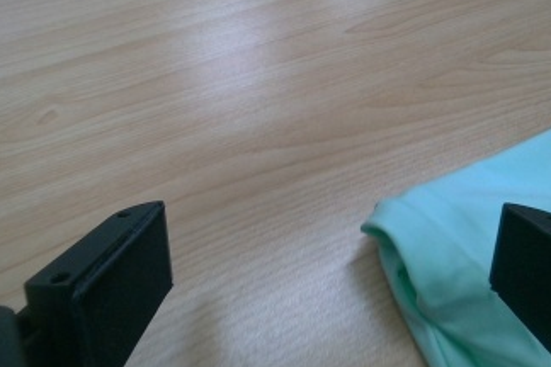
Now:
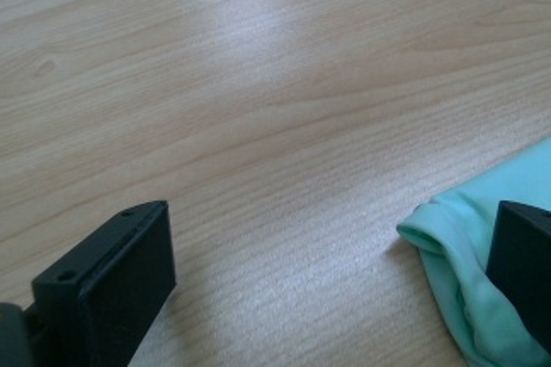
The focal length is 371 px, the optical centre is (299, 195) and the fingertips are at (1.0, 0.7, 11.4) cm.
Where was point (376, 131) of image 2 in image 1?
[336, 175]
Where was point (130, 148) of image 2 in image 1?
[124, 188]
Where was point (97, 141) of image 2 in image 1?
[95, 181]
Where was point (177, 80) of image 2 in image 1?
[167, 129]
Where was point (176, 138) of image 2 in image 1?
[165, 179]
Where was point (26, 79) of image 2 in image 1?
[30, 126]
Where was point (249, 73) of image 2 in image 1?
[229, 124]
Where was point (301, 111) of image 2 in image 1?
[273, 157]
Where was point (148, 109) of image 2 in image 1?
[141, 154]
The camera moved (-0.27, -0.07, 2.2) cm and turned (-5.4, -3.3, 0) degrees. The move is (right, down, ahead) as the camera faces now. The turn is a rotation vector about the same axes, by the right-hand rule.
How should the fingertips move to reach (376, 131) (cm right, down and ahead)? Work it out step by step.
Match in image 1: (336, 175)
Lens distortion: small
With the camera's turn undone = (336, 175) rotated by (5.4, 3.3, 0) degrees = (358, 139)
Shift in x = 358 - 376 = -18 px
Pixels from centre = 358 - 299 = 59 px
Depth = (focal length * move right - pixels from centre * move ahead) / shift = (371 * (-0.27) - 59 * 2.2) / (-18) = (-100.17 - 129.8) / (-18) = -229.97 / (-18) = 12.8 cm
Right of the camera = (x - centre x) * depth / focal length = (376 - 299) * 12.8 / 371 = 2.7 cm
Down from the camera = (y - centre y) * depth / focal length = (131 - 195) * 12.8 / 371 = -2.2 cm
Offset = (right, down, depth) - fingertips = (2.7, -2.2, 12.8) - (1.0, 0.7, 11.4) = (1.7, -2.9, 1.4) cm
Would the fingertips close on that exact spot? no
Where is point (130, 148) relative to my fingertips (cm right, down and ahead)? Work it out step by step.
Match in image 1: (124, 188)
Lens distortion: small
With the camera's turn undone = (124, 188) rotated by (5.4, 3.3, 0) degrees = (148, 153)
Shift in x = 148 - 130 = 18 px
Pixels from centre = 148 - 299 = -151 px
Depth = (focal length * move right - pixels from centre * move ahead) / shift = (371 * (-0.27) - (-151) * 2.2) / 18 = (-100.17 - (-332.2)) / 18 = 232.03 / 18 = 12.9 cm
Right of the camera = (x - centre x) * depth / focal length = (130 - 299) * 12.9 / 371 = -5.9 cm
Down from the camera = (y - centre y) * depth / focal length = (148 - 195) * 12.9 / 371 = -1.6 cm
Offset = (right, down, depth) - fingertips = (-5.9, -1.6, 12.9) - (1.0, 0.7, 11.4) = (-6.9, -2.3, 1.5) cm
Would the fingertips close on that exact spot? no
